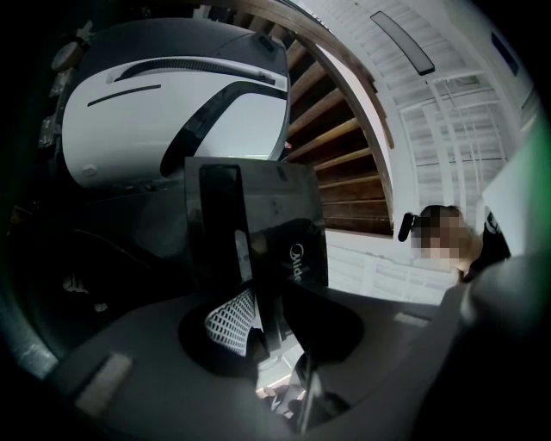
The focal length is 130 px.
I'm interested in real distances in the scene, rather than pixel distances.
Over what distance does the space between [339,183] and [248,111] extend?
1.37 meters

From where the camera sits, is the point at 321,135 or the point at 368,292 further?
the point at 368,292

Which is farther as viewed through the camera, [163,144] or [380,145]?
[380,145]

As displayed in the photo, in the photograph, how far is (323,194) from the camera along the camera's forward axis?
6.015 ft

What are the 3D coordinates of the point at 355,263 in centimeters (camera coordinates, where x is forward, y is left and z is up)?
(186.1, -137.0, -71.7)

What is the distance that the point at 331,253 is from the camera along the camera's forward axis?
2.33 m

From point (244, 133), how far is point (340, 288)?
282.3 centimetres

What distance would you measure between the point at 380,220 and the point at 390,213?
27.1cm

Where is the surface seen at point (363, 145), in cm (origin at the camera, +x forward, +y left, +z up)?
(91.7, -80.6, 65.8)

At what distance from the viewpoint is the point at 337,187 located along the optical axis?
159.7cm

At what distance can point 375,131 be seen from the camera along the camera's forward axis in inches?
36.06

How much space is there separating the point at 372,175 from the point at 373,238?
32.18 inches

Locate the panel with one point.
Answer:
(258, 224)

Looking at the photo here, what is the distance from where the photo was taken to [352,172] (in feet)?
4.04

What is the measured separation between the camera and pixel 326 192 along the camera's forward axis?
5.817ft

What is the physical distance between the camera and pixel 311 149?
1452 mm

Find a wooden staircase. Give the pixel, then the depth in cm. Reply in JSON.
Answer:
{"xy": [344, 146], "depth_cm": 108.5}

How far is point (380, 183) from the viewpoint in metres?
1.09
